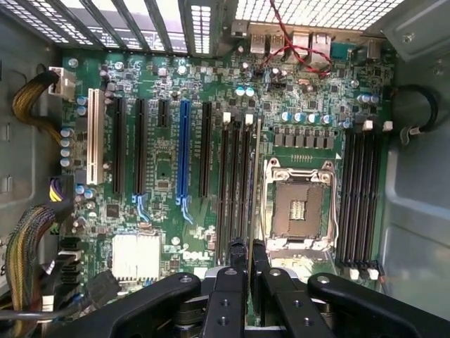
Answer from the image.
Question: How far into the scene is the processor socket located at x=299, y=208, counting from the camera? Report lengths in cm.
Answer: 27.9 cm

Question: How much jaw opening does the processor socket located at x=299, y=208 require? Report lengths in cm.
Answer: 4.9 cm

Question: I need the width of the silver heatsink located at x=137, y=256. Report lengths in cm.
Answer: 4.3 cm

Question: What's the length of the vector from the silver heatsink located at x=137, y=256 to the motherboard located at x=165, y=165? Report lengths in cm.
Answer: 9.1 cm

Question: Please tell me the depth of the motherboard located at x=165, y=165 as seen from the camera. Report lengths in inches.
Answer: 10.6 in

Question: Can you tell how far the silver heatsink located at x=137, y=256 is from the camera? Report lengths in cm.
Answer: 26.3 cm

